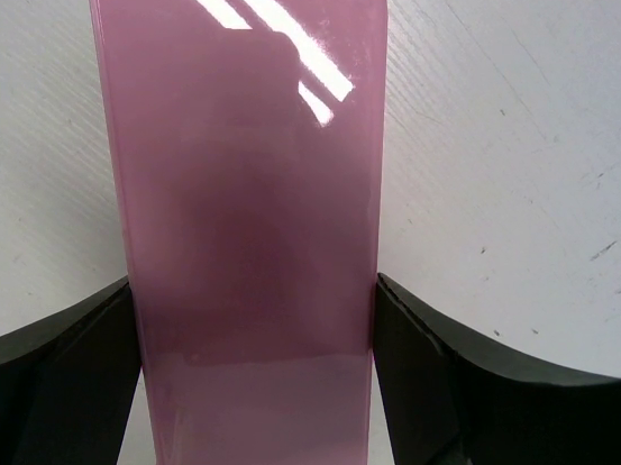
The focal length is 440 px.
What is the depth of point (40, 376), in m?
0.08
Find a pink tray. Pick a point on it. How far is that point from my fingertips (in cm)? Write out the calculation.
Where the fingertips would meet: at (261, 281), depth ≈ 14.9 cm
Pink tray: at (243, 63), depth ≈ 10.3 cm
Forward = object depth - fingertip depth = 10.3 - 14.9 = -4.6 cm
Right of the fingertips ≈ -0.2 cm
Down from the fingertips ≈ -5.6 cm
Distance = sqrt(forward^2 + right^2 + down^2) = sqrt((-4.6)^2 + (-0.2)^2 + (-5.6)^2) = 7.2 cm
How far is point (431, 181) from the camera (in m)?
0.21
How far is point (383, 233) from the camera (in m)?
0.22
